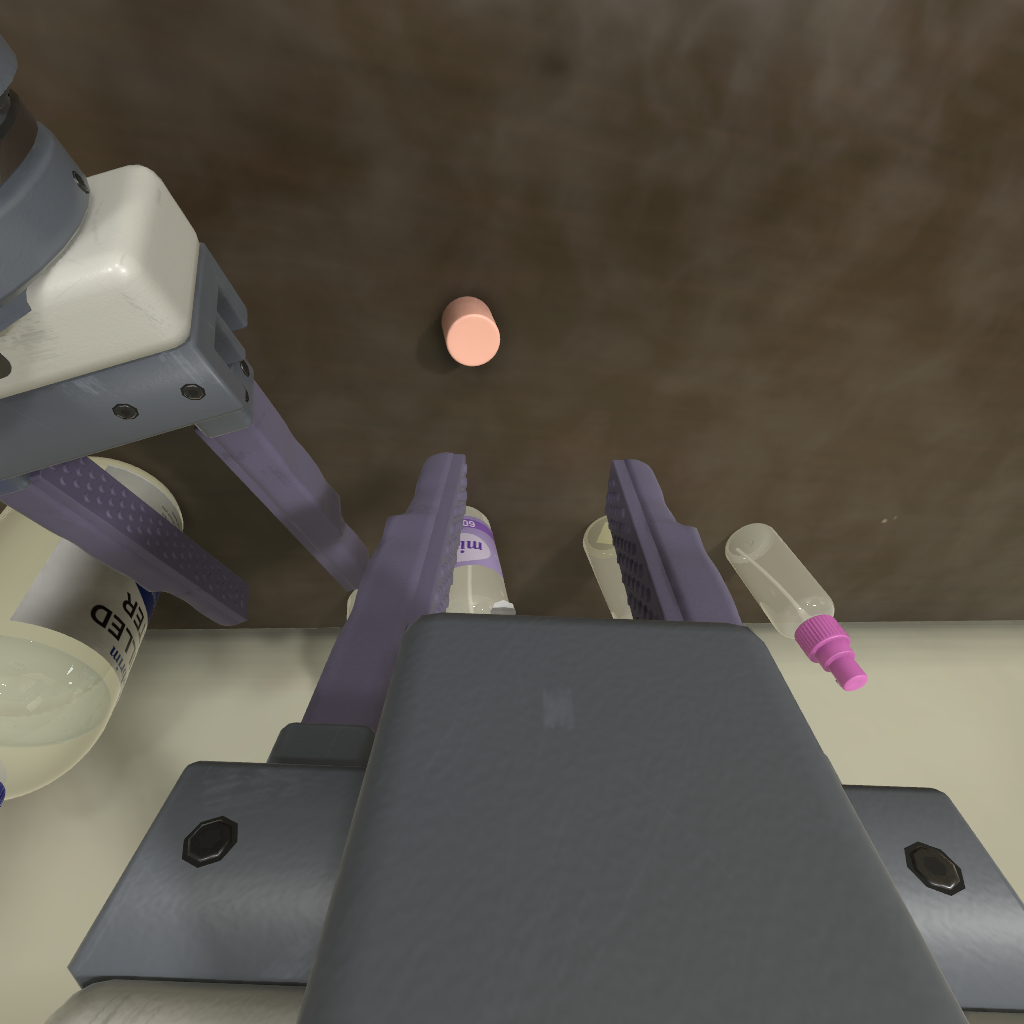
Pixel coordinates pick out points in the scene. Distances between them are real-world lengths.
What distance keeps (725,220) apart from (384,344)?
0.155 metres

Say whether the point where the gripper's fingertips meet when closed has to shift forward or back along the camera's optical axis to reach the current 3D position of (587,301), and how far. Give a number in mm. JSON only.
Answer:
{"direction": "forward", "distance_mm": 90}

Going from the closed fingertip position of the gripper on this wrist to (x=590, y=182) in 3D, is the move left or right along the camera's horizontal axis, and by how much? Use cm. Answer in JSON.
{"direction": "right", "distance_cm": 2.4}

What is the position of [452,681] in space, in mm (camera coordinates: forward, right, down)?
(43, -4, 13)

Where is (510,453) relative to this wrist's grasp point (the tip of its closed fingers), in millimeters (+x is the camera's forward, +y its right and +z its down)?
(133, -8, -22)

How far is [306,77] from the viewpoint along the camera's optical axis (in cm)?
19.4

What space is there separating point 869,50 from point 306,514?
0.267 m

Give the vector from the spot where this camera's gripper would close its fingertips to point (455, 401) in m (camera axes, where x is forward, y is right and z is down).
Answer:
(0.109, -0.034, -0.044)

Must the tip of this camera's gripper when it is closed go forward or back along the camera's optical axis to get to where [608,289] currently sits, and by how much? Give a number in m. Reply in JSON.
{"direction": "forward", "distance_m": 0.089}

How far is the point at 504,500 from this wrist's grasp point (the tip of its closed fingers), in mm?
151

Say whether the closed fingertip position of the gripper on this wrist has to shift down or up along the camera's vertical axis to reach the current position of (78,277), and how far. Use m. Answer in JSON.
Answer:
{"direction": "up", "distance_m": 0.032}

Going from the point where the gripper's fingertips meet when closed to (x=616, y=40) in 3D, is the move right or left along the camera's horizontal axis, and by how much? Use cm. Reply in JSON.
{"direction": "right", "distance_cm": 2.9}

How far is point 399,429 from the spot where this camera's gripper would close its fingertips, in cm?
13.2

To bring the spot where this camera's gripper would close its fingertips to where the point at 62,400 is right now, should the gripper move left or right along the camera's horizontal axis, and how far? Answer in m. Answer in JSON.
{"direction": "left", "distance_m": 0.100}

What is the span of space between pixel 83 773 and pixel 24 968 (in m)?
0.076

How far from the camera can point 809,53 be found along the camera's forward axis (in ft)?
0.709

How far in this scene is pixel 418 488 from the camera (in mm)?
146

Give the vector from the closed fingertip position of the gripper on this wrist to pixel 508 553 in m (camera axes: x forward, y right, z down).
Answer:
(0.176, -0.009, 0.033)

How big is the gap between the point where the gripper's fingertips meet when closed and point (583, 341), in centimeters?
12.7

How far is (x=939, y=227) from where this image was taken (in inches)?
10.54
